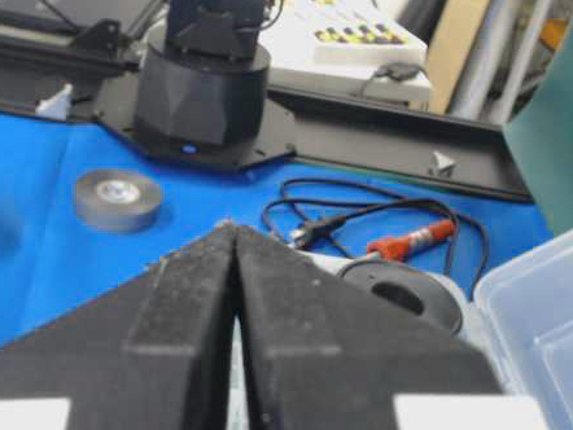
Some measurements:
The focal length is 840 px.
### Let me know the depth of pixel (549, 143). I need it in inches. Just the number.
29.0

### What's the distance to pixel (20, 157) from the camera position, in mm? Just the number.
731

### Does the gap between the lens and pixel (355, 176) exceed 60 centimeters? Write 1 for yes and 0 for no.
1

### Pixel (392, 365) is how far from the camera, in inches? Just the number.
3.7

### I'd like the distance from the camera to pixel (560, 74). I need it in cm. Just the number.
73.1

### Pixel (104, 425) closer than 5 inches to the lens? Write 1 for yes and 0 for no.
1

